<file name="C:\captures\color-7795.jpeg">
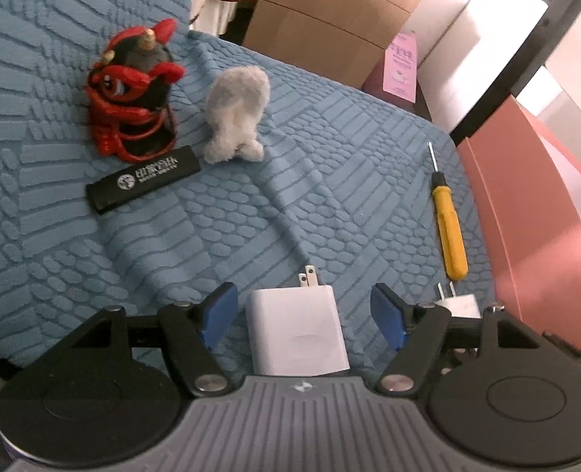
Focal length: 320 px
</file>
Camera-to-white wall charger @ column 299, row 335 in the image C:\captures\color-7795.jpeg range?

About 16.2 cm.

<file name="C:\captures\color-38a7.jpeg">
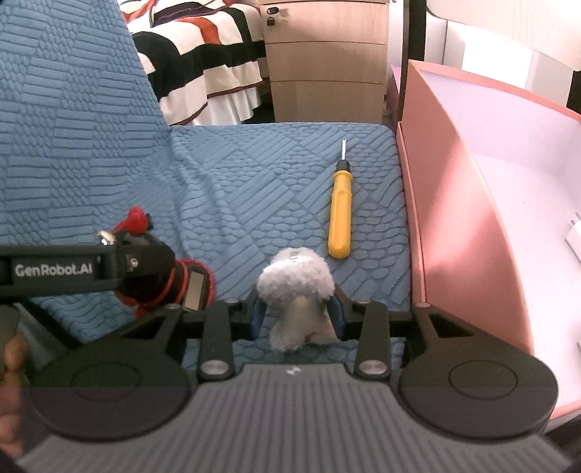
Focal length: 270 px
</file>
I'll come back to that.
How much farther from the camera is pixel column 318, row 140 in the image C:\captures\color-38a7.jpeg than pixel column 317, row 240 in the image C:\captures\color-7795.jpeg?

11.3 cm.

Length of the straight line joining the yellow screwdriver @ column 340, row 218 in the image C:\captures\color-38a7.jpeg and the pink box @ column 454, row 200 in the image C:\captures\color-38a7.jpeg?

About 10.9 cm.

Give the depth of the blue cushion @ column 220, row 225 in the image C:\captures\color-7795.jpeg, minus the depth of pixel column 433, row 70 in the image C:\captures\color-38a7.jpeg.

-3.7 cm.

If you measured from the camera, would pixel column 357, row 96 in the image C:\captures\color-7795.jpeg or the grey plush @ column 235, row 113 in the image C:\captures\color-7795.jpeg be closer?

The grey plush @ column 235, row 113 in the image C:\captures\color-7795.jpeg.

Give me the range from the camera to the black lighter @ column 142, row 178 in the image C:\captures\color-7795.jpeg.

About 19.4 cm.

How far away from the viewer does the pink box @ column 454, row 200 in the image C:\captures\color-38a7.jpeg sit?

About 13.2 cm.

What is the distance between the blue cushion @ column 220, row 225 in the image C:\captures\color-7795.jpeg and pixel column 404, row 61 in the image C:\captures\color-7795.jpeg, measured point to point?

About 115.6 cm.

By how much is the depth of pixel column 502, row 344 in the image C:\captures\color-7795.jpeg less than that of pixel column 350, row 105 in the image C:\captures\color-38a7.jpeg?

81.0 cm.

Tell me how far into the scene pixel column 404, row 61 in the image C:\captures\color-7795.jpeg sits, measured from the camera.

About 102.0 cm.

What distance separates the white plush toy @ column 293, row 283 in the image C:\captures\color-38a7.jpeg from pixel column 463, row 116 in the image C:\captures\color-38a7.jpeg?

About 31.7 cm.

